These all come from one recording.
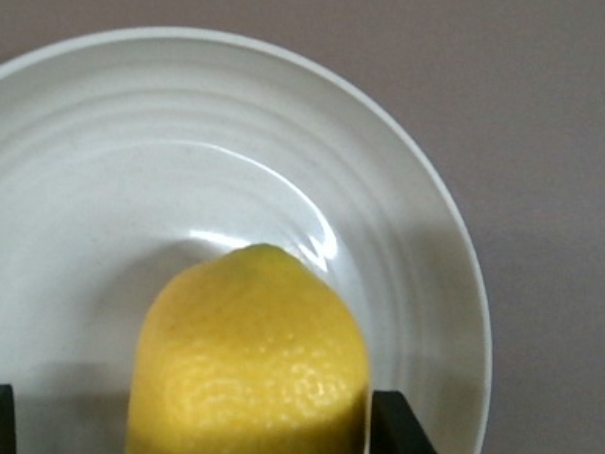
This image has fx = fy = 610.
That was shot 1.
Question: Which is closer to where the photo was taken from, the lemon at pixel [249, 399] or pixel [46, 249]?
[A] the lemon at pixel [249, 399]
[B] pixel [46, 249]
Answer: [A] the lemon at pixel [249, 399]

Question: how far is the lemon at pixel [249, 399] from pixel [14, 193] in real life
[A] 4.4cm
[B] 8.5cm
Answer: [B] 8.5cm

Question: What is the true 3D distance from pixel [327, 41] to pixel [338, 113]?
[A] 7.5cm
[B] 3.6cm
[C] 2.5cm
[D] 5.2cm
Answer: [B] 3.6cm

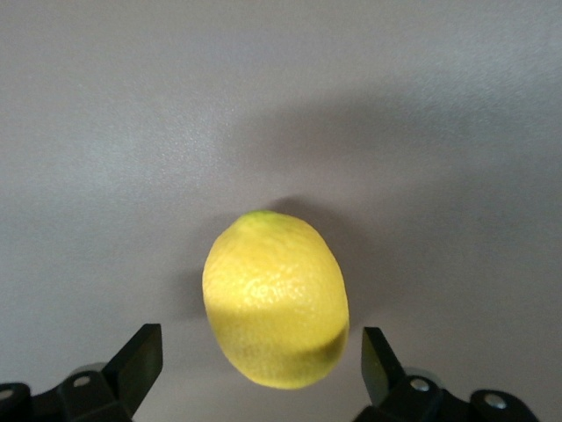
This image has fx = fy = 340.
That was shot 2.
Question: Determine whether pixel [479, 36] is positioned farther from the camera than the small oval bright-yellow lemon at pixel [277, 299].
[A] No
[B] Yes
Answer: [B] Yes

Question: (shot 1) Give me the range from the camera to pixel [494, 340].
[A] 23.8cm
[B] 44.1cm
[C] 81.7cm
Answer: [A] 23.8cm

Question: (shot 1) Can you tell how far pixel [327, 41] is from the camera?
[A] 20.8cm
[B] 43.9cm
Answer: [A] 20.8cm

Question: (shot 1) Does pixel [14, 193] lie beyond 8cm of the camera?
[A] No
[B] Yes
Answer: [B] Yes

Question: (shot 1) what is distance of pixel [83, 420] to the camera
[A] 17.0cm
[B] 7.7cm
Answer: [A] 17.0cm

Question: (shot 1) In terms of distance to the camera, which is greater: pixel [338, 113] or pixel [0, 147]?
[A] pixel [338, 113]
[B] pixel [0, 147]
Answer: [A] pixel [338, 113]

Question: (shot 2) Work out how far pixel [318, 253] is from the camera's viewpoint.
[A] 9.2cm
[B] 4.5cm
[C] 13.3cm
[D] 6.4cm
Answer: [C] 13.3cm

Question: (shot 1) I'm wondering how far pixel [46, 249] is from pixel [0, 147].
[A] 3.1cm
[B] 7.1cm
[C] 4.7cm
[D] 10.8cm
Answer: [A] 3.1cm

